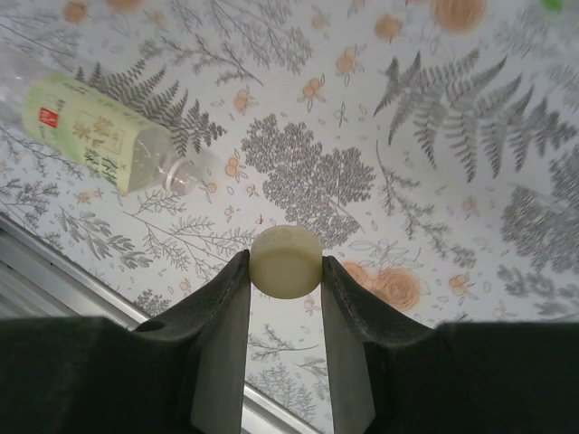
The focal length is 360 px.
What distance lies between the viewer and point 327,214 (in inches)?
12.23

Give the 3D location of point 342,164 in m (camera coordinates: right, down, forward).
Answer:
(0.044, -0.044, 0.305)

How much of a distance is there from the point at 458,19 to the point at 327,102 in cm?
12.1

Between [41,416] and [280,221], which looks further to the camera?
[280,221]

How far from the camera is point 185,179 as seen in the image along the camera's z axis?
295mm

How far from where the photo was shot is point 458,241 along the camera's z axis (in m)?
0.296

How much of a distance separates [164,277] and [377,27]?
0.958ft

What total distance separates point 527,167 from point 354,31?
0.180 metres

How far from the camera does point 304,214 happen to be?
31.4 cm

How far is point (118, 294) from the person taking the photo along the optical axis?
0.348m

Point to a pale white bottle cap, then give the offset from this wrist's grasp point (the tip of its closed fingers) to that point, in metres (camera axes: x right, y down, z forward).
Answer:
[286,261], offset (0.000, -0.002, -0.015)

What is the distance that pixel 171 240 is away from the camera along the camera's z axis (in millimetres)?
334

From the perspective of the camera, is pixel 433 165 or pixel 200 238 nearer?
pixel 433 165

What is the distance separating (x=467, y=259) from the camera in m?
0.296

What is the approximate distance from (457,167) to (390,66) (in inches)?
3.96

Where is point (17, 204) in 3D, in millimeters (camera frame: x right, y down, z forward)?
(-277, -11, 356)

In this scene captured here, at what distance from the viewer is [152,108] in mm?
327

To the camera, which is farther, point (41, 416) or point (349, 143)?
point (349, 143)
